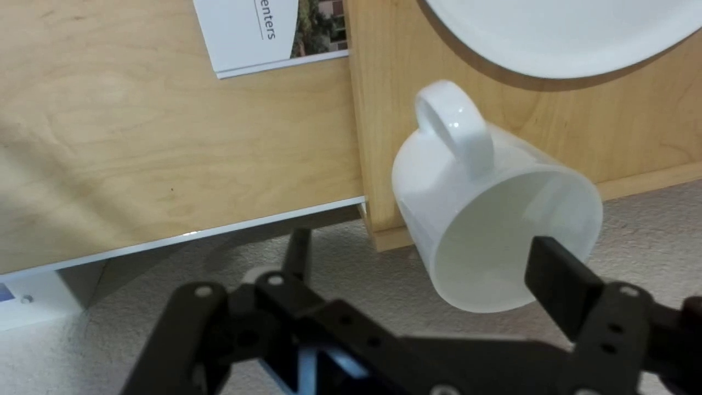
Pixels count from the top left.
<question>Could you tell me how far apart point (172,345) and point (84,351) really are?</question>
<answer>41.3 centimetres</answer>
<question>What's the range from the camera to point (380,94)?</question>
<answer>25.1 centimetres</answer>
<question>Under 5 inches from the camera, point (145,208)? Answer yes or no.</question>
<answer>no</answer>
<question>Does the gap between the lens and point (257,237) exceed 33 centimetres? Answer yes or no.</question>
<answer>yes</answer>
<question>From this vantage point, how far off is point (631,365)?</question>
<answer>8.1 centimetres</answer>
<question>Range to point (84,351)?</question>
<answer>40.6 centimetres</answer>
